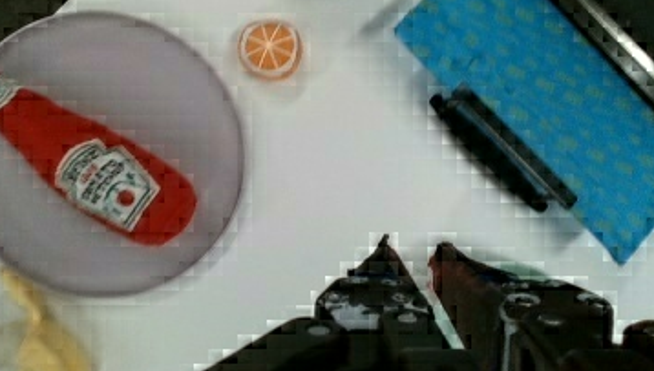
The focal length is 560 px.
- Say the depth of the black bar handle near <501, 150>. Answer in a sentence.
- It's roughly 52.0 centimeters from the lens.
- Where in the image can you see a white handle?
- I don't see the white handle anywhere in the frame.
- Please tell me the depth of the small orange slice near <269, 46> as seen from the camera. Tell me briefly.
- Roughly 51.6 centimeters from the viewpoint.
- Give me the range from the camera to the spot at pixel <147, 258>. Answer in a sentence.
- It's about 52.6 centimeters away.
